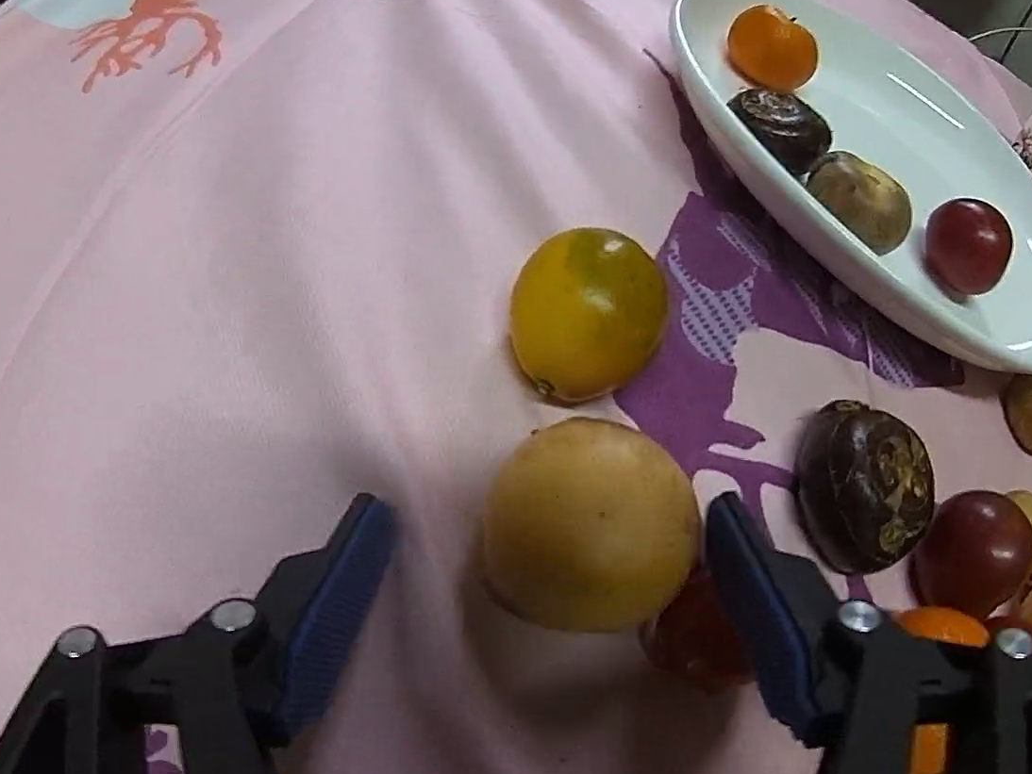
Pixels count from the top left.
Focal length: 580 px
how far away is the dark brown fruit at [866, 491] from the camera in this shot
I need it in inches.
4.9 in
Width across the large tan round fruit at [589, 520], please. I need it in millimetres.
44 mm
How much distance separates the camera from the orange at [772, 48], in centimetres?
22.3 cm
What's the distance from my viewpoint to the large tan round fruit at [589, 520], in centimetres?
10.4 cm
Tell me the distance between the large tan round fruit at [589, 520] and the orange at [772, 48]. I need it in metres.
0.228 m
